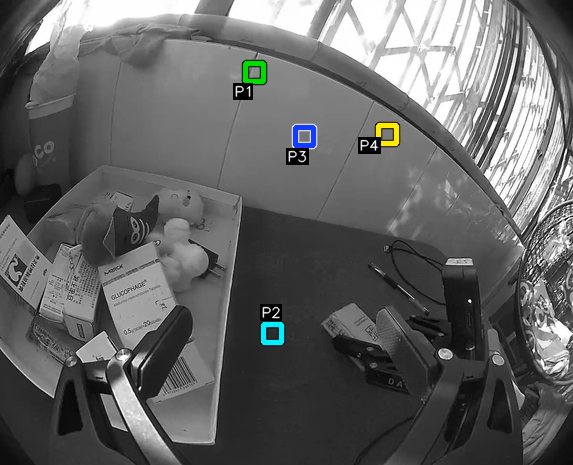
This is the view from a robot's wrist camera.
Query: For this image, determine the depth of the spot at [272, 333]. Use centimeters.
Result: 21.9 cm.
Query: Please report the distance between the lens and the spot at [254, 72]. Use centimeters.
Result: 23.4 cm.
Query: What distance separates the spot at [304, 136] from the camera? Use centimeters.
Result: 31.4 cm.
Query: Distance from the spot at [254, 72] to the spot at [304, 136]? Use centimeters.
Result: 12.8 cm.
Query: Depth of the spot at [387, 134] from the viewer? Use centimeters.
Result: 32.9 cm.
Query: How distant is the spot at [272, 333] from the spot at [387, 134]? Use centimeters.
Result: 36.7 cm.
